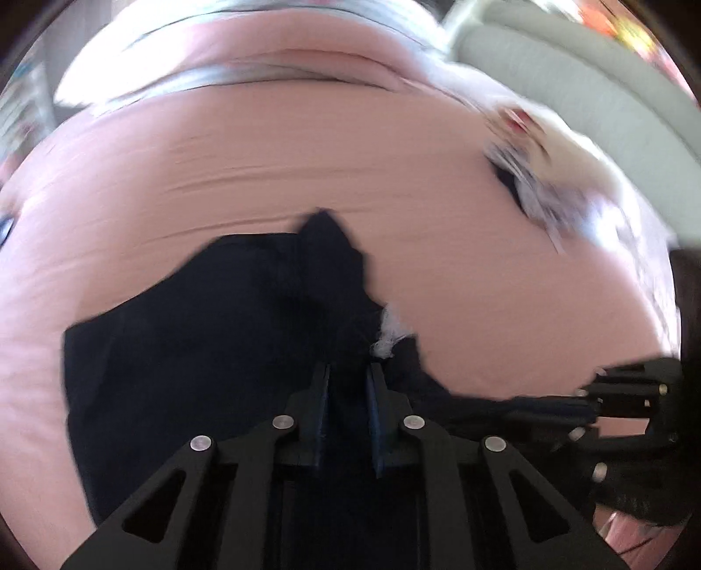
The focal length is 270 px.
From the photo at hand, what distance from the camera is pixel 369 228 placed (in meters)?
0.195

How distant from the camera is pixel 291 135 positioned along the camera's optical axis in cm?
26.6

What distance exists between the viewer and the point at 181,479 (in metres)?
0.049

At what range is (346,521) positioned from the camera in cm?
8.8

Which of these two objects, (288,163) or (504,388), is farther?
(288,163)

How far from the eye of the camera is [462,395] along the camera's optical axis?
0.441ft

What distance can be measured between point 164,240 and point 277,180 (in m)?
0.108

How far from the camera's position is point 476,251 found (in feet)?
0.649

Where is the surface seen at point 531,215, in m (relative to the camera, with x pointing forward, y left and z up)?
(0.243, -0.209, 0.096)

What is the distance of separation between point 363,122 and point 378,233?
8.56 inches

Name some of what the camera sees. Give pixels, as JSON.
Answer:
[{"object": "grey-green padded headboard", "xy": [592, 88]}, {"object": "small white tag", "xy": [388, 336]}]

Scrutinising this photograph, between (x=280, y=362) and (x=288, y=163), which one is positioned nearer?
(x=280, y=362)

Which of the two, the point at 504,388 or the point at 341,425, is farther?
the point at 504,388

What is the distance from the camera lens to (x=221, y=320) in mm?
135

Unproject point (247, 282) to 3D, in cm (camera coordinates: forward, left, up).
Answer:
(14.9, 5.6, 1.0)

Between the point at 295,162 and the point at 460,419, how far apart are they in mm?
248

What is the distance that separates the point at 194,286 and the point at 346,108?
348mm

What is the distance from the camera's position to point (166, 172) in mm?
216
